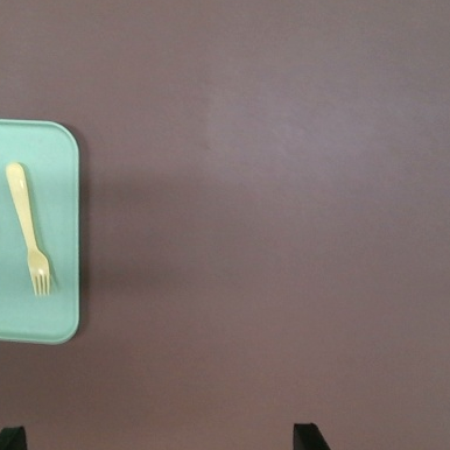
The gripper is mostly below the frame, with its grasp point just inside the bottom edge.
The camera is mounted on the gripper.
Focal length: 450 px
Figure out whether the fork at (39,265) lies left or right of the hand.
I'm going with left.

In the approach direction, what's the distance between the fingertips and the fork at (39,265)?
About 38.6 cm, forward only.

